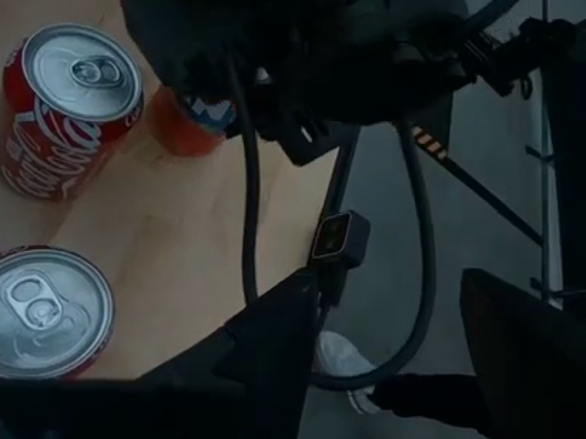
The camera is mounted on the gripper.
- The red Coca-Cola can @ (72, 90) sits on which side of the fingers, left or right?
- Left, that's it.
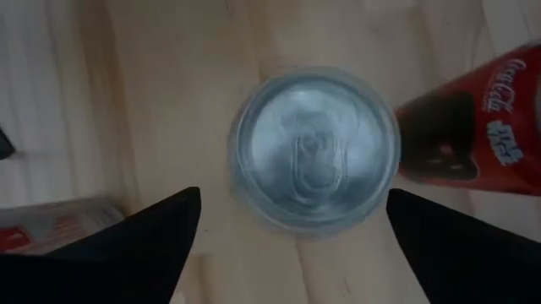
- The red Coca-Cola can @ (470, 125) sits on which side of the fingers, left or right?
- Right, that's it.
